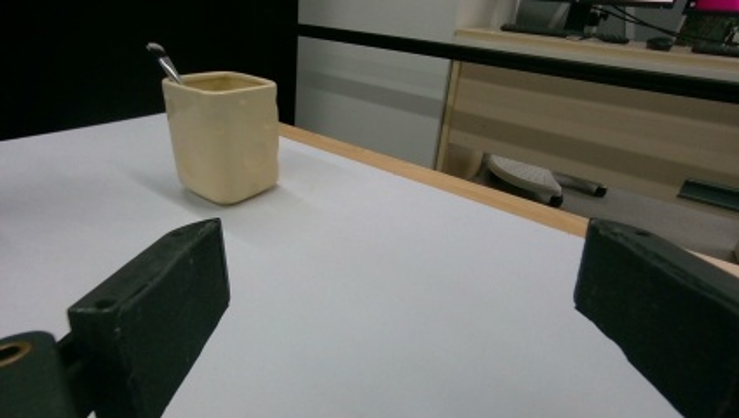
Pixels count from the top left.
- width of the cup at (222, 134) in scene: 0.099 metres
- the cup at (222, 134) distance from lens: 0.324 metres
